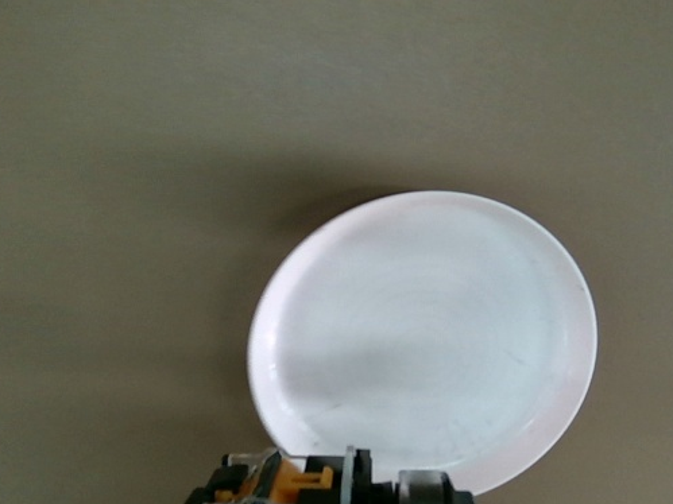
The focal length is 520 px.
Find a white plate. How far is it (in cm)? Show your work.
Location: (424, 332)
Edge pixels: (255, 317), (594, 358)
Size in pixels = √((594 − 255)² + (358 − 317)²) = 341 px
True size ≈ 18.1 cm
Depth = focal length × true size ÷ size in pixels = 520 × 18.1 ÷ 341 = 27.6 cm
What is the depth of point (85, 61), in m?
0.230
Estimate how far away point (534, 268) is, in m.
0.275
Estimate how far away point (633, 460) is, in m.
0.333
